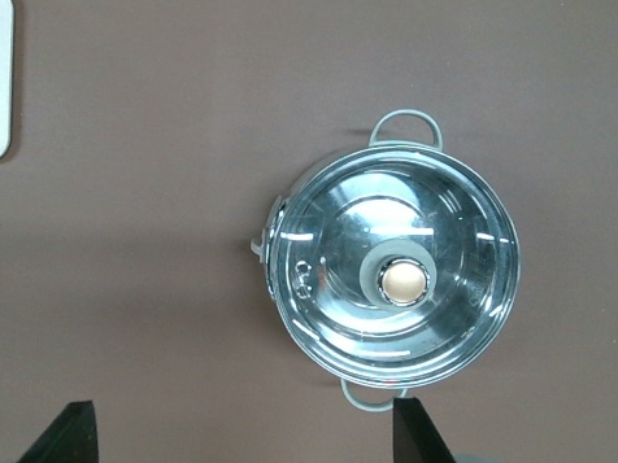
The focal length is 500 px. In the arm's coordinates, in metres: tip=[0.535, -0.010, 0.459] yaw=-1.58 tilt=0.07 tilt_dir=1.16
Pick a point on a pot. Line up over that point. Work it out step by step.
Pot: pixel (394, 276)
Going straight down, the gripper lands at: (286, 255)
Gap right in the picture ≈ 0.095 m
Gap up in the picture ≈ -0.010 m
Picture right, in the arm's axes = (cos(yaw), sin(yaw)) = (cos(-1.58), sin(-1.58)) = (-0.009, -1.000)
Picture up, in the arm's axes = (-sin(yaw), cos(yaw)) = (1.000, -0.009)
Move = gap right · picture right + gap up · picture up = 0.095 · (-0.009, -1.000) + (-0.010) · (1.000, -0.009) = (-0.011, -0.095) m
New position = tip + move = (0.535, -0.010) + (-0.011, -0.095) = (0.524, -0.105) m
Distance to move = √((-0.011)² + (-0.095)²) = 0.096 m
Lined up before moving (within 0.02 m)? 0.096 ≥ 0.02, so no
